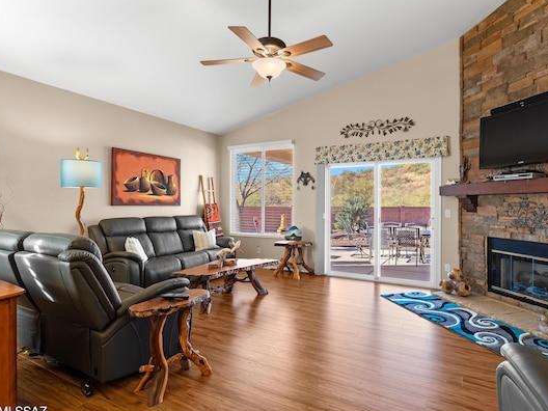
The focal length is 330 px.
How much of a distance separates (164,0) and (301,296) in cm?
371

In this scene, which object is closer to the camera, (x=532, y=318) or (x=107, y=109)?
(x=532, y=318)

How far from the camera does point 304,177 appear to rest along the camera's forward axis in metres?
6.05

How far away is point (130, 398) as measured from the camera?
217 centimetres

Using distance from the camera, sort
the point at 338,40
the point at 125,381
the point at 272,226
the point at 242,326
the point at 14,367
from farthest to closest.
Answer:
the point at 272,226 → the point at 338,40 → the point at 242,326 → the point at 125,381 → the point at 14,367

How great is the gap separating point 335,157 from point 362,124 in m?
0.70

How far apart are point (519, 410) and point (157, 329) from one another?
6.42 ft

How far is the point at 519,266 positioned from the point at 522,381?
3502mm

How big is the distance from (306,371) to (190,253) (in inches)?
129

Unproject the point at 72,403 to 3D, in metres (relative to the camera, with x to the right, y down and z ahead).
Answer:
(-1.26, 1.24, 2.12)

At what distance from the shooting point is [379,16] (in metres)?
3.84

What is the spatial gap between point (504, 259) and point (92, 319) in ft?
14.8

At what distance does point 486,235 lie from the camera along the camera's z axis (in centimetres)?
428

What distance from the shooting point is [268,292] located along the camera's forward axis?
15.6ft

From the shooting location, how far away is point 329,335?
3.13 meters

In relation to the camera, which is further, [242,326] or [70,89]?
[70,89]

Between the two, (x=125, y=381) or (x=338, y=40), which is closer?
(x=125, y=381)

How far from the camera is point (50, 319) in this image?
2487 mm

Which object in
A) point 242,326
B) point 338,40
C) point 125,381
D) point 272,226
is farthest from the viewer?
point 272,226

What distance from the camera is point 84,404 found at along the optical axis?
2.11 m

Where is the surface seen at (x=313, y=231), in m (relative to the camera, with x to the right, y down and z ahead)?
(0.73, 0.48, 5.94)

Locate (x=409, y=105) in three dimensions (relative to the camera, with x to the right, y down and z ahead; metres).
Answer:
(2.11, -1.55, 5.07)

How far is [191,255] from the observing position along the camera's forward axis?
16.9 ft
